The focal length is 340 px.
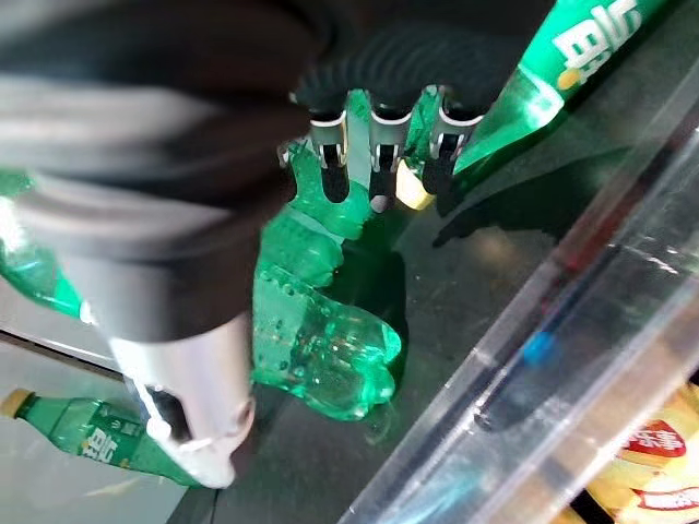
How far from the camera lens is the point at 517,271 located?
159 millimetres

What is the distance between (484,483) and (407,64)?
0.132 meters

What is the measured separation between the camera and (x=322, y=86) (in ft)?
0.279

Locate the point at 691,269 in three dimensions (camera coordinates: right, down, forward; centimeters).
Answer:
(9.9, -0.3, 9.4)

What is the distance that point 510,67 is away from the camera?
84 millimetres

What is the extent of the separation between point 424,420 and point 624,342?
7.6cm

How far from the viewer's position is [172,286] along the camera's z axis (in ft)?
0.184

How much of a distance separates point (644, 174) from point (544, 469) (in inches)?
4.00

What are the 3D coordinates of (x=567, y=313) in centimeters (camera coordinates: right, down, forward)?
(7.9, 1.2, 11.7)

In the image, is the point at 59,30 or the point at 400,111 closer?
the point at 59,30

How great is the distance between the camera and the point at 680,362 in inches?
3.63

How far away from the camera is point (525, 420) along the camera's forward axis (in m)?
0.116

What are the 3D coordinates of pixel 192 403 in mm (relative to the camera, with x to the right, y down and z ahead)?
(-29, 26, 72)

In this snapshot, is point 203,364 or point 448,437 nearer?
point 203,364

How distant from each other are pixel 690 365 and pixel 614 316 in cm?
2.1

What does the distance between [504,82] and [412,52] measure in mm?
33

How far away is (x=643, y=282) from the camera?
0.102 metres

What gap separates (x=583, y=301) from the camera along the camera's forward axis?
0.114 metres

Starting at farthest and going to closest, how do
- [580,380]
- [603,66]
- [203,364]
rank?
[603,66]
[580,380]
[203,364]

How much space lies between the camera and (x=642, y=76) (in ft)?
0.474

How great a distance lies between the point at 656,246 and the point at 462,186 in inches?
4.57

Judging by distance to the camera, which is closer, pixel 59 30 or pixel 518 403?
pixel 59 30

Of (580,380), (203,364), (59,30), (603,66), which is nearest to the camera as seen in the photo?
(59,30)
